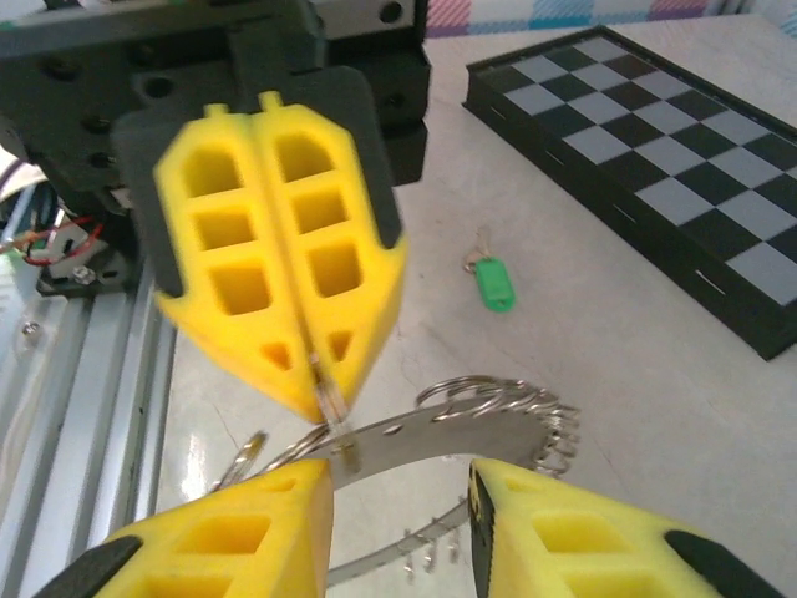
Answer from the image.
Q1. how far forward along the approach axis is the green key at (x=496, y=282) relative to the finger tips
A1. Looks like 0.255 metres.

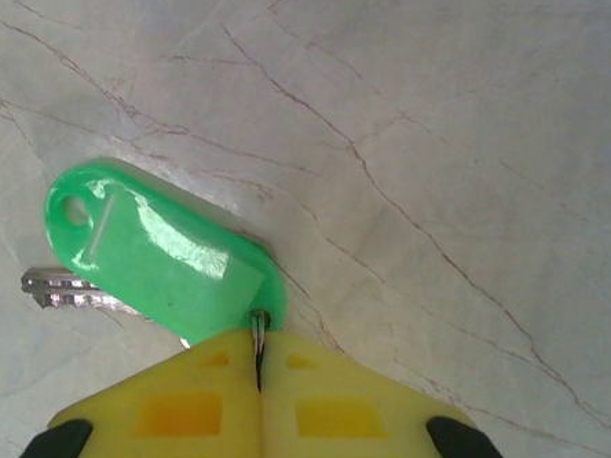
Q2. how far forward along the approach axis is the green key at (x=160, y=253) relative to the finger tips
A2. Looks like 0.012 metres.

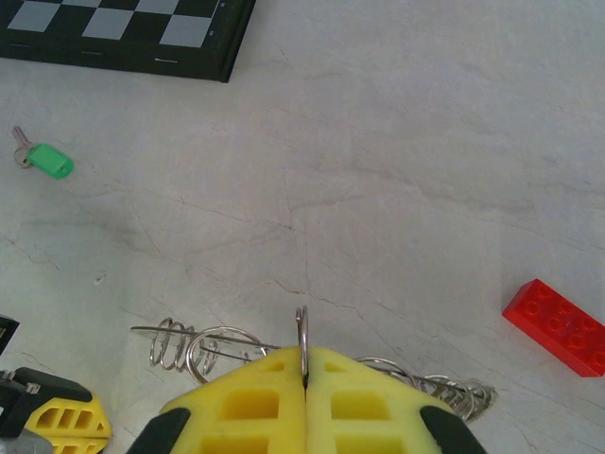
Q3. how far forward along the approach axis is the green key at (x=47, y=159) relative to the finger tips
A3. Looks like 0.263 metres.

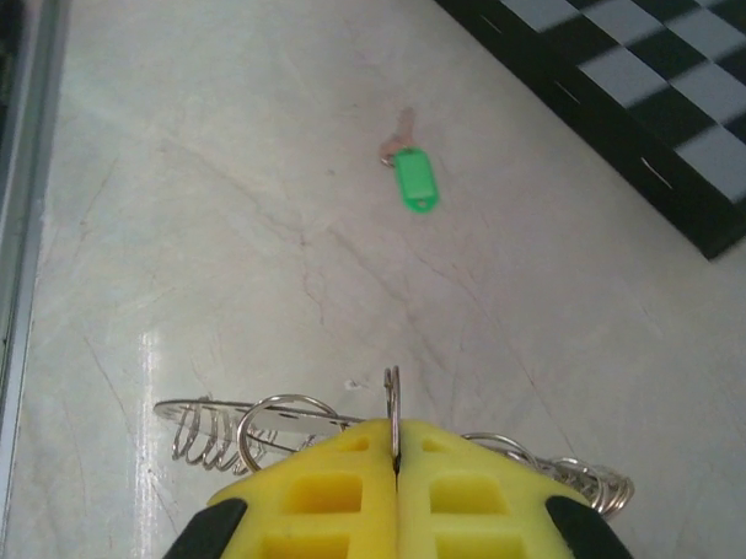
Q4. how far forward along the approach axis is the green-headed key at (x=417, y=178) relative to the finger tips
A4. Looks like 0.226 metres.

